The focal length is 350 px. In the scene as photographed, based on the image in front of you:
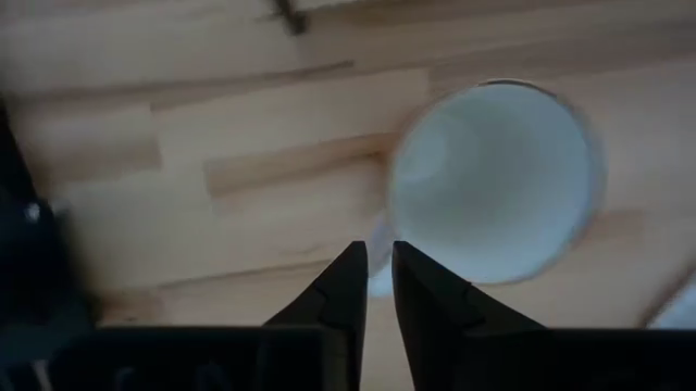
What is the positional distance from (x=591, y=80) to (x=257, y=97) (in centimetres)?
24.5

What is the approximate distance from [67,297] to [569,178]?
33.9cm

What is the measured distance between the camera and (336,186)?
27.1cm

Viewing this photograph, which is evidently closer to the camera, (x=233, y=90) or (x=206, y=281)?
(x=233, y=90)

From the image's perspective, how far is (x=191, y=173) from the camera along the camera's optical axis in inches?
10.50

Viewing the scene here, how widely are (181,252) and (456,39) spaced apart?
264 millimetres

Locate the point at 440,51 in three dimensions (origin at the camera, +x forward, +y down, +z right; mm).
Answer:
(250, -105, 64)

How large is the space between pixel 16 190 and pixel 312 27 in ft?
0.793

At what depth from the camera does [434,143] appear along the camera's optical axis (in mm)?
258

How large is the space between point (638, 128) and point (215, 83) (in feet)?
1.042

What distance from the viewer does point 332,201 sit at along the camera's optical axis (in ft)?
0.897

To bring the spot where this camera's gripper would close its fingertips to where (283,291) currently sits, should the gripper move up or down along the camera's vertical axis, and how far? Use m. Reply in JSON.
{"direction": "down", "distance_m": 0.057}

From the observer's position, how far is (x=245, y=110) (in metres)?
0.257

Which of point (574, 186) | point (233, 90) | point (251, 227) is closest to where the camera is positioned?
point (574, 186)

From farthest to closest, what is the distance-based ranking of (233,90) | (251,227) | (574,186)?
1. (251,227)
2. (233,90)
3. (574,186)

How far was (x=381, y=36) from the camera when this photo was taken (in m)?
0.247

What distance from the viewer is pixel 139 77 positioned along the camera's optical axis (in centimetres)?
25.1

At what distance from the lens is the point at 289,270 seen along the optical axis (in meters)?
0.286

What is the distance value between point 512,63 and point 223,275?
274 millimetres

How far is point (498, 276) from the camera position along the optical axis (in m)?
0.162

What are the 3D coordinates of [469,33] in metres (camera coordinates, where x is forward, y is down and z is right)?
(0.247, -0.117, 0.084)

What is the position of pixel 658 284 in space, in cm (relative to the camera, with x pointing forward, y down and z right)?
(29.4, 7.2, 26.0)

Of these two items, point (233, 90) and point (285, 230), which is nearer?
point (233, 90)

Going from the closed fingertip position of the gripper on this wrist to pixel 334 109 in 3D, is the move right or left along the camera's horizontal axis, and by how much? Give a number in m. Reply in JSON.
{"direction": "left", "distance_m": 0.022}

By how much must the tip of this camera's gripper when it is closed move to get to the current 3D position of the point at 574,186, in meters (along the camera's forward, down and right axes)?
(0.041, -0.025, 0.086)

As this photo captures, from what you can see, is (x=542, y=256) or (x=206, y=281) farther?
(x=206, y=281)

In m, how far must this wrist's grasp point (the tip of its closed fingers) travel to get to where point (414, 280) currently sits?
0.030
